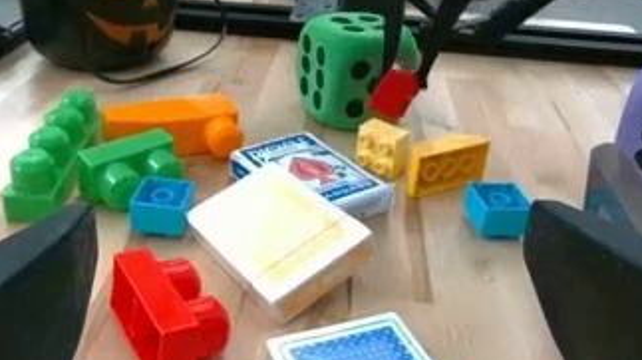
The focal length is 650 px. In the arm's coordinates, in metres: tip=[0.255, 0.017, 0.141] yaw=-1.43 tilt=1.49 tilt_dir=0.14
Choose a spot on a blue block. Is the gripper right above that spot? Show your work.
Blue block: pixel (161, 197)
Where the gripper would land: below the image
Offset right in the image ≈ -0.067 m
Offset up in the image ≈ 0.250 m
Image right, in the arm's axes = (cos(yaw), sin(yaw)) = (cos(-1.43), sin(-1.43)) = (0.140, -0.990)
Image up, in the arm's axes = (-sin(yaw), cos(yaw)) = (0.990, 0.140)
Move = offset right × image right + offset up × image up = -0.067 × (0.140, -0.990) + 0.250 × (0.990, 0.140) = (0.238, 0.101) m
New position = tip + move = (0.255, 0.017) + (0.238, 0.101) = (0.493, 0.118) m
Distance to move = √(0.238² + 0.101²) = 0.259 m
Lined up (within 0.02 m)? 0.259 ≥ 0.02, so no
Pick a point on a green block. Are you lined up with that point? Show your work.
Green block: pixel (136, 158)
Where the gripper would land: below the image
Offset right in the image ≈ -0.088 m
Offset up in the image ≈ 0.283 m
Image right, in the arm's axes = (cos(yaw), sin(yaw)) = (cos(-1.43), sin(-1.43)) = (0.140, -0.990)
Image up, in the arm's axes = (-sin(yaw), cos(yaw)) = (0.990, 0.140)
Move = offset right × image right + offset up × image up = -0.088 × (0.140, -0.990) + 0.283 × (0.990, 0.140) = (0.268, 0.127) m
New position = tip + move = (0.255, 0.017) + (0.268, 0.127) = (0.523, 0.144) m
Distance to move = √(0.268² + 0.127²) = 0.297 m
Lined up (within 0.02 m)? 0.297 ≥ 0.02, so no
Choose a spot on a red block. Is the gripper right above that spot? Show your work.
Red block: pixel (175, 321)
Where the gripper would land: below the image
Offset right in the image ≈ -0.043 m
Offset up in the image ≈ 0.129 m
Image right, in the arm's axes = (cos(yaw), sin(yaw)) = (cos(-1.43), sin(-1.43)) = (0.140, -0.990)
Image up, in the arm's axes = (-sin(yaw), cos(yaw)) = (0.990, 0.140)
Move = offset right × image right + offset up × image up = -0.043 × (0.140, -0.990) + 0.129 × (0.990, 0.140) = (0.122, 0.061) m
New position = tip + move = (0.255, 0.017) + (0.122, 0.061) = (0.377, 0.078) m
Distance to move = √(0.122² + 0.061²) = 0.136 m
Lined up (within 0.02 m)? 0.136 ≥ 0.02, so no
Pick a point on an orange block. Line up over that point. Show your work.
Orange block: pixel (197, 118)
Where the gripper would land: below the image
Offset right in the image ≈ -0.052 m
Offset up in the image ≈ 0.343 m
Image right, in the arm's axes = (cos(yaw), sin(yaw)) = (cos(-1.43), sin(-1.43)) = (0.140, -0.990)
Image up, in the arm's axes = (-sin(yaw), cos(yaw)) = (0.990, 0.140)
Move = offset right × image right + offset up × image up = -0.052 × (0.140, -0.990) + 0.343 × (0.990, 0.140) = (0.332, 0.100) m
New position = tip + move = (0.255, 0.017) + (0.332, 0.100) = (0.587, 0.117) m
Distance to move = √(0.332² + 0.100²) = 0.347 m
Lined up before the move (within 0.02 m)? 0.347 ≥ 0.02, so no
